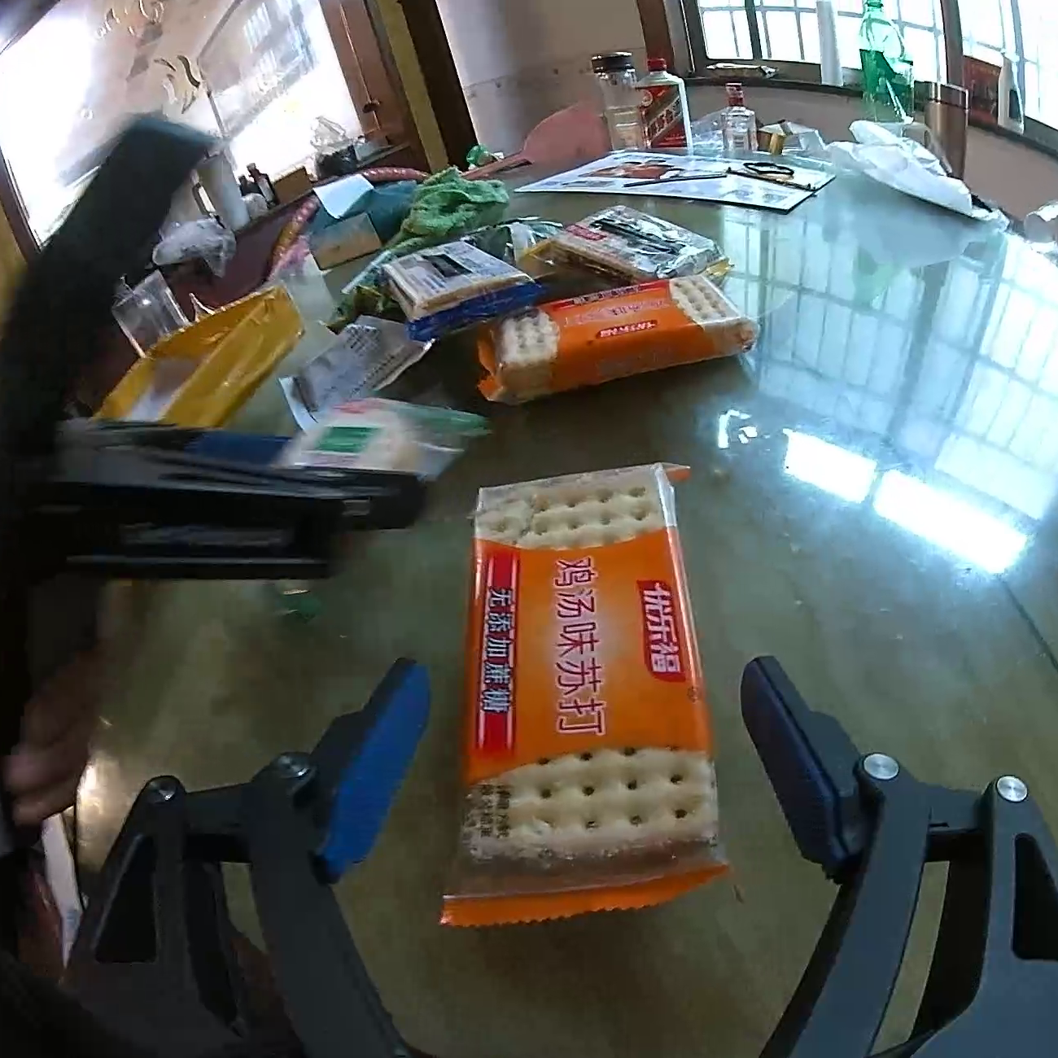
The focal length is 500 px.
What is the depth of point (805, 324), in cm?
24.5
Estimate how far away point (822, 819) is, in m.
0.07
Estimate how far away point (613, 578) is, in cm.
13.2
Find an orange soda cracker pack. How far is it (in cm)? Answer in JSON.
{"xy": [589, 773], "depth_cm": 10.1}
